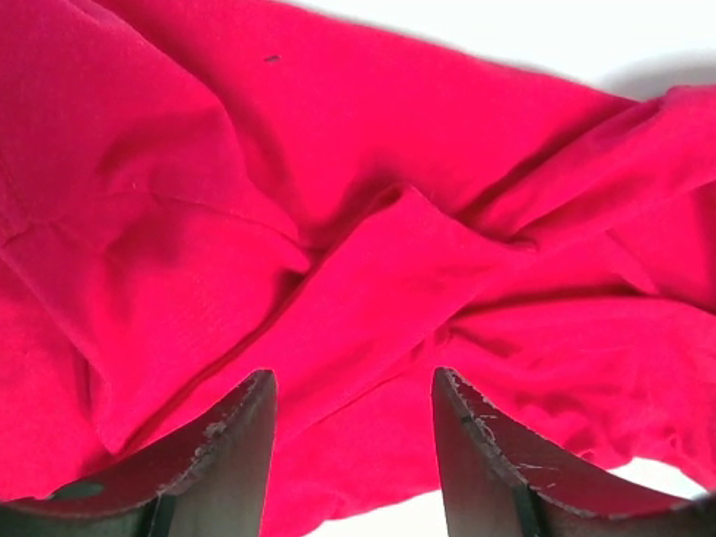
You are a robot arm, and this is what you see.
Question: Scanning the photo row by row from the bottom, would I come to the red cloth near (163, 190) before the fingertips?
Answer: No.

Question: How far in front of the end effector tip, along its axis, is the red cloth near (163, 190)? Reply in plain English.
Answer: Only counting the approach direction, the red cloth near (163, 190) is forward of the fingertip plane by 0.050 metres.

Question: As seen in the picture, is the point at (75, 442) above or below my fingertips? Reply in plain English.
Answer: In the picture, the point at (75, 442) is below the fingertips.

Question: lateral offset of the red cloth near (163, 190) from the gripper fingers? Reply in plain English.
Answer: To be in line with the red cloth near (163, 190), the fingertips should slide 0.054 metres to the left.

